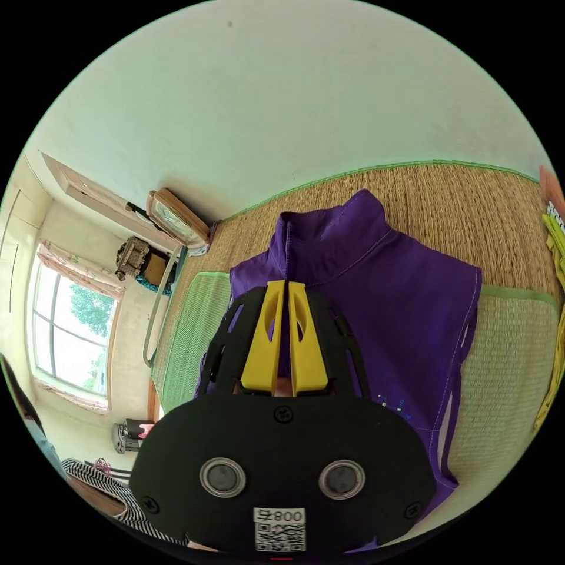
<question>What's the camera's distance to pixel (x=189, y=203), in metres? Roughly is fine. Use a full sentence.</question>
<answer>Pixel (x=189, y=203) appears at a camera distance of 0.56 m.</answer>
<question>How far back from the lens is pixel (x=346, y=179), in metres? Roughly is fine. Use a full sentence.</question>
<answer>The distance from the camera to pixel (x=346, y=179) is 0.28 m.</answer>
<question>Please report the distance between the lens and pixel (x=315, y=364). Answer in metres. Roughly is fine. Use a full sentence.</question>
<answer>Judging by eye, pixel (x=315, y=364) is 0.07 m from the camera.</answer>
<question>Please give distance of pixel (x=194, y=368) from pixel (x=216, y=200). Answer in metres. Roughly is fine. Use a full sentence.</question>
<answer>The distance separating pixel (x=194, y=368) and pixel (x=216, y=200) is roughly 0.57 m.</answer>
<question>From the camera's point of view, is pixel (x=194, y=368) more than 0.26 m away? Reply YES or NO.</question>
<answer>YES</answer>
<question>Report the depth difference of pixel (x=216, y=200) with respect to pixel (x=249, y=348). Answer in metres. Roughly is fine. Use a full sentence.</question>
<answer>Seen from the camera, pixel (x=216, y=200) lies further off than pixel (x=249, y=348) by about 0.44 m.</answer>
<question>How far away does pixel (x=424, y=252) sit from the point where this was shot, in metres? Roughly is fine. Use a full sentence.</question>
<answer>The distance from the camera to pixel (x=424, y=252) comes out to 0.16 m.</answer>
